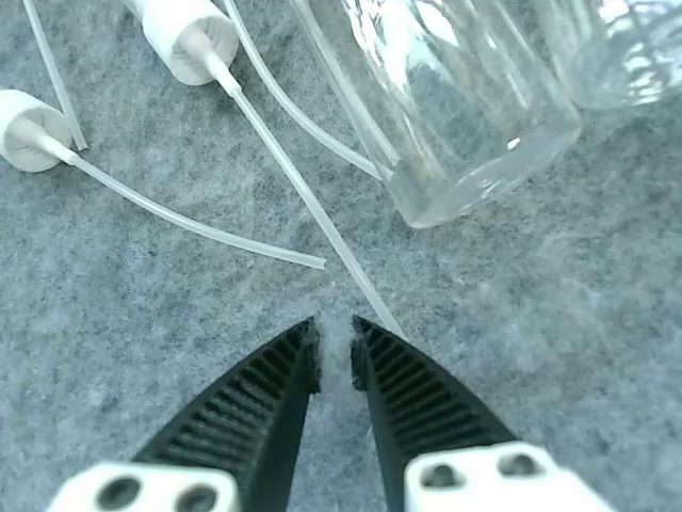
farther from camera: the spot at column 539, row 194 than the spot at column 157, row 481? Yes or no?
Yes.
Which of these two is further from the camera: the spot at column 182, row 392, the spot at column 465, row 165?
The spot at column 182, row 392.
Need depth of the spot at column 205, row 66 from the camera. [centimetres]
13.7 centimeters.
